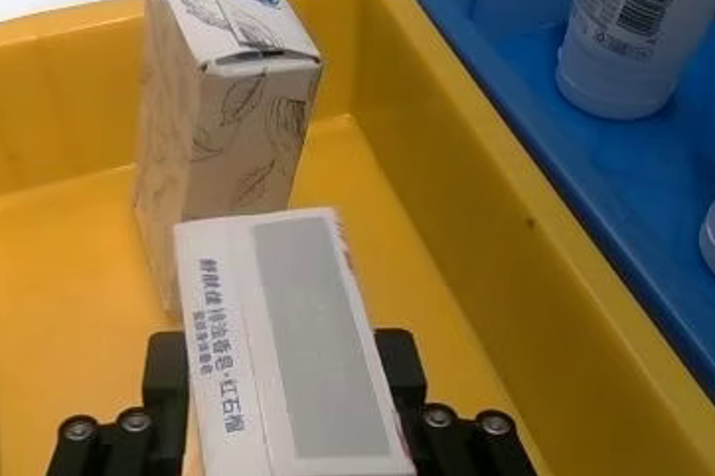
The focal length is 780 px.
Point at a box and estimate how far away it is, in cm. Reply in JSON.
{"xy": [287, 384], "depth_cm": 14.4}
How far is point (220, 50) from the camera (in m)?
0.190
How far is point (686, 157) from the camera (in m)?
0.303
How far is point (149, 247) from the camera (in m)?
0.275
